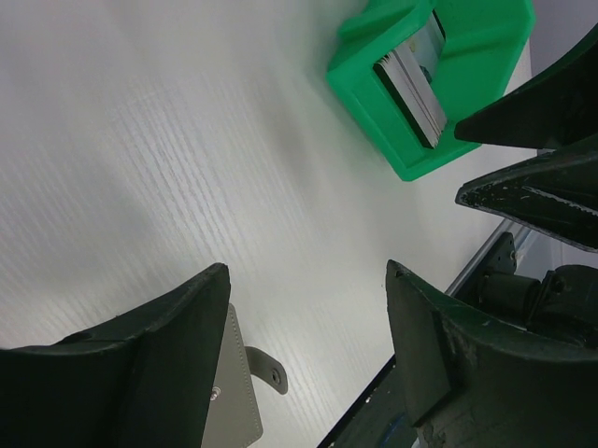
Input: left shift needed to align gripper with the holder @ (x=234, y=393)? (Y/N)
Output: Y
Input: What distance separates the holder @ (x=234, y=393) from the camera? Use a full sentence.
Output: From the lens, the holder @ (x=234, y=393) is about 22.8 cm away.
